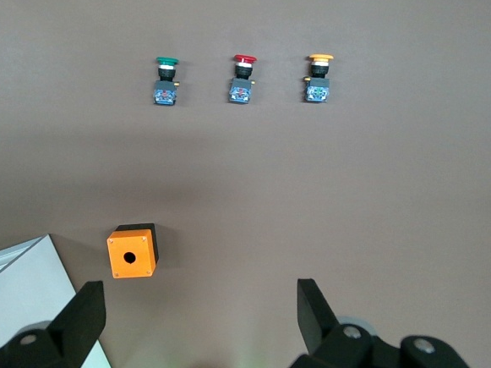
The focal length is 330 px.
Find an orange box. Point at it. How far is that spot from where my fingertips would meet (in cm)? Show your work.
Where the fingertips would meet: at (201, 285), depth ~ 16.4 cm
Orange box: at (133, 251), depth ~ 57.7 cm
Ahead = object depth - fingertip depth = 57.7 - 16.4 = 41.3 cm
Right of the fingertips ~ -14.7 cm
Down from the fingertips ~ 9.1 cm
Distance = sqrt(ahead**2 + right**2 + down**2) = sqrt(41.3**2 + (-14.7)**2 + 9.1**2) = 44.8 cm
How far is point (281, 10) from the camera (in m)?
0.55
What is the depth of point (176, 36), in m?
0.56
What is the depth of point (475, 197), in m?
0.61
